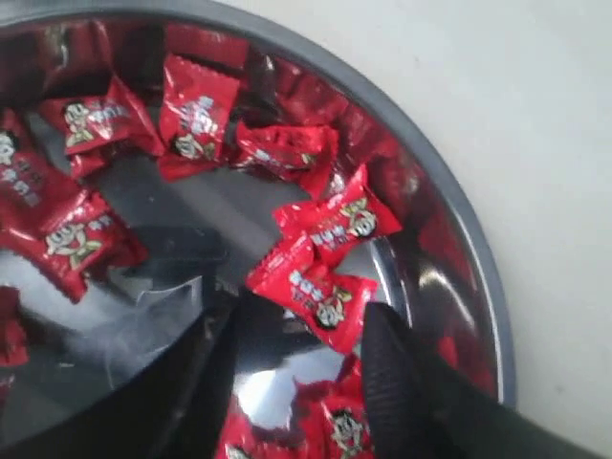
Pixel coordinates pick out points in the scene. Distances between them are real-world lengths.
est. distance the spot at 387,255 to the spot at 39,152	0.130 meters
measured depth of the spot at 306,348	0.180 meters
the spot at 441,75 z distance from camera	0.204 meters
